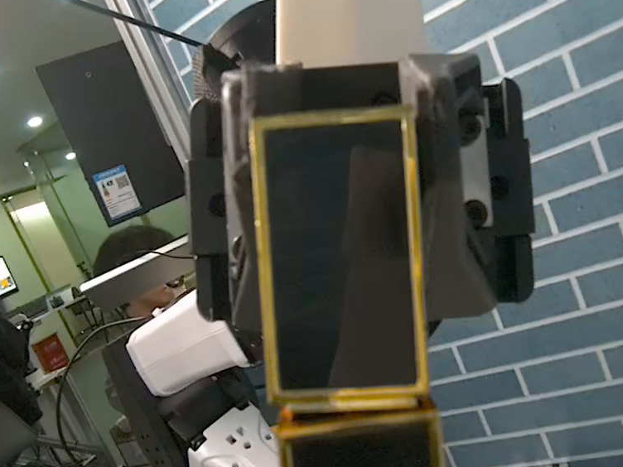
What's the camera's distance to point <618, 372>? 57.2 cm
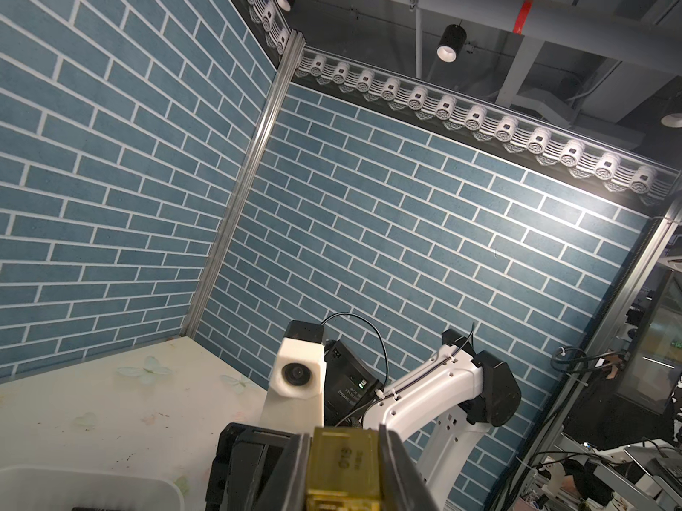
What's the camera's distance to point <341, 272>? 81.2 cm
